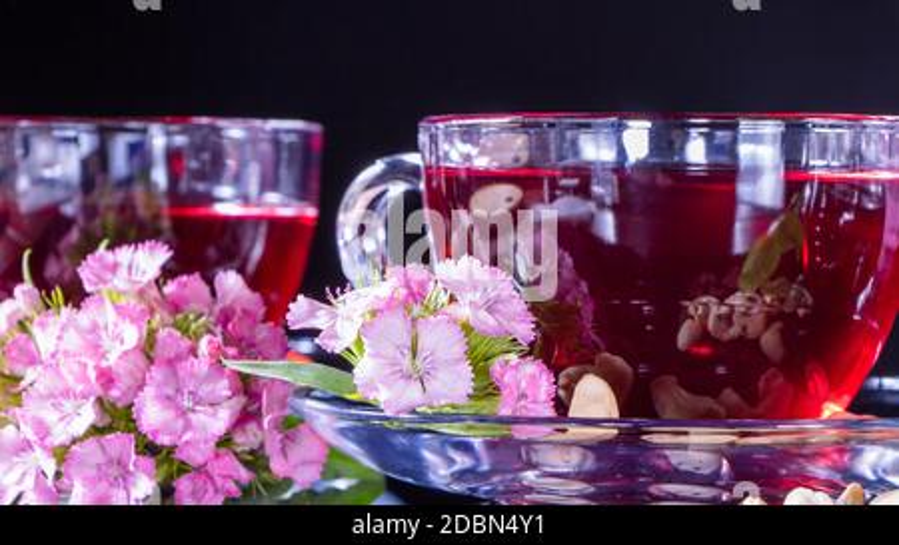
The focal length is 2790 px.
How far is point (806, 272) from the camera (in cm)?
52.2
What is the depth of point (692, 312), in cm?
52.0
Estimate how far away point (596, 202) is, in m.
0.52
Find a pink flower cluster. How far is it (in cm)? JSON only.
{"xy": [432, 338], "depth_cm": 47.9}
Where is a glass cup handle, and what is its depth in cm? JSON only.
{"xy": [376, 216], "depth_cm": 56.9}
